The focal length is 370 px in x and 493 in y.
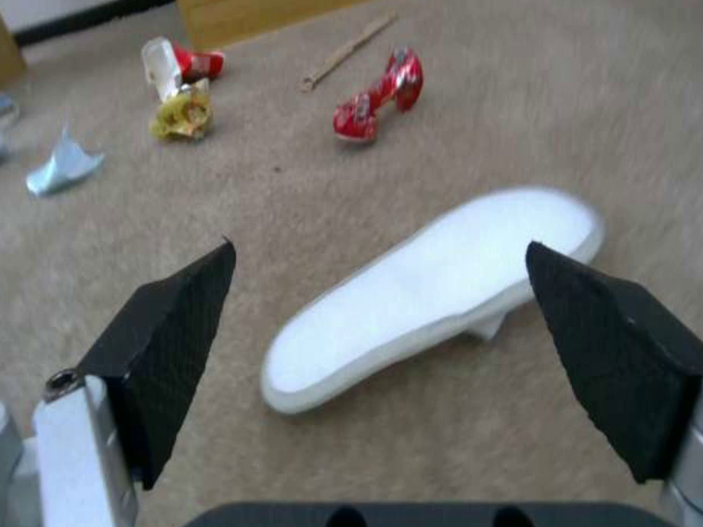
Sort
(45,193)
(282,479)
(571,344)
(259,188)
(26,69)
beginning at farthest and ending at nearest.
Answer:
(26,69) > (45,193) > (259,188) > (282,479) > (571,344)

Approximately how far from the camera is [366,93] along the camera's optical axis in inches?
17.84

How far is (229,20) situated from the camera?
81.7 centimetres

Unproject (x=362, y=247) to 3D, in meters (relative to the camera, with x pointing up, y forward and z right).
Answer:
(0.012, 0.344, 0.010)

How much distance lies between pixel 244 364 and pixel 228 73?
22.65 inches

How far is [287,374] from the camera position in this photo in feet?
0.822

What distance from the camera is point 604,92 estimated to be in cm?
41.6

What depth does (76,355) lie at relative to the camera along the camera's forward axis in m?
0.339

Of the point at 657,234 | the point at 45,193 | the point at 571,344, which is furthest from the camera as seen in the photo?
the point at 45,193

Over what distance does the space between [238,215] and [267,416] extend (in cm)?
21.1

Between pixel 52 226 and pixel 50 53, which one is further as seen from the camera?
pixel 50 53

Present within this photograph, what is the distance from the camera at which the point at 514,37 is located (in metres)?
0.552

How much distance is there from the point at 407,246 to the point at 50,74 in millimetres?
1252

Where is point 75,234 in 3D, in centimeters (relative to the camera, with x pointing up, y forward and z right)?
(2.8, 47.2, -35.8)

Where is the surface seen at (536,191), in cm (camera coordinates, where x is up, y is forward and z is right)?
(4.3, 29.1, 14.7)

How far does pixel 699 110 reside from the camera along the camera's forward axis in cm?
36.1

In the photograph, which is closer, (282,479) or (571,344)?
(571,344)

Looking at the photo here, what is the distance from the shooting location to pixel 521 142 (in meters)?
0.390

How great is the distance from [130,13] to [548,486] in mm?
1669

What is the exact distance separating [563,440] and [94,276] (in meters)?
0.459

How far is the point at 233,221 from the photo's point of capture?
0.412 meters

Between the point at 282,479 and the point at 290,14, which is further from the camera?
the point at 290,14

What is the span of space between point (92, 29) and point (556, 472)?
1.763 meters
